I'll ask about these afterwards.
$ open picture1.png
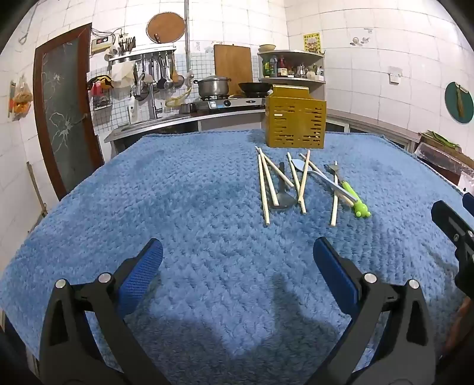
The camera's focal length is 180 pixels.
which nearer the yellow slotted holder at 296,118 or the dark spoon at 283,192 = the dark spoon
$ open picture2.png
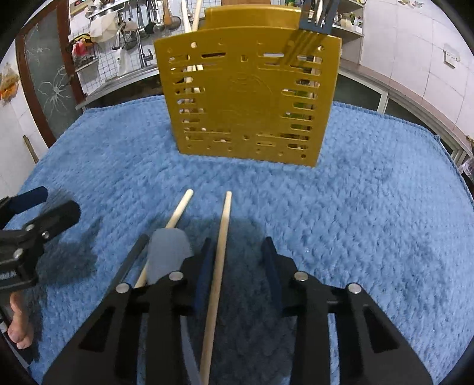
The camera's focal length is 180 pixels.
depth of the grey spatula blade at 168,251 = 4.3 inches
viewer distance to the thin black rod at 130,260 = 4.6 inches
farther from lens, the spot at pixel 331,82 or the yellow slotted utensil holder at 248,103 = the yellow slotted utensil holder at 248,103
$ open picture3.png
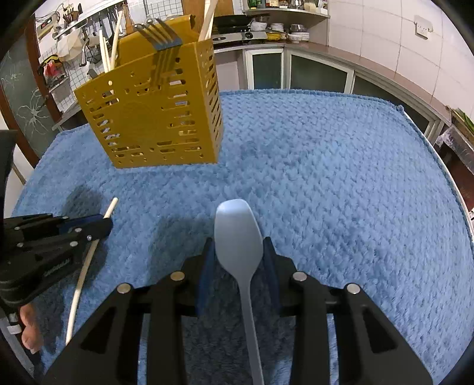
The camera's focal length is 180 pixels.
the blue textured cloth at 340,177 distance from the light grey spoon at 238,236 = 5.1 inches
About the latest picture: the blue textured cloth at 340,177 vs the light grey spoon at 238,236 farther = the blue textured cloth
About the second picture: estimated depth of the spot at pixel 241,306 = 3.9 inches
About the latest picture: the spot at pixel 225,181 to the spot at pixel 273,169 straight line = 2.0 inches
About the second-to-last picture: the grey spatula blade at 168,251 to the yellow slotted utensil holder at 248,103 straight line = 5.1 inches
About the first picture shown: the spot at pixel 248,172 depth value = 12.8 inches
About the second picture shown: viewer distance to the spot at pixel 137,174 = 7.0 inches
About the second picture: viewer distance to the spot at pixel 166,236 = 4.6 inches
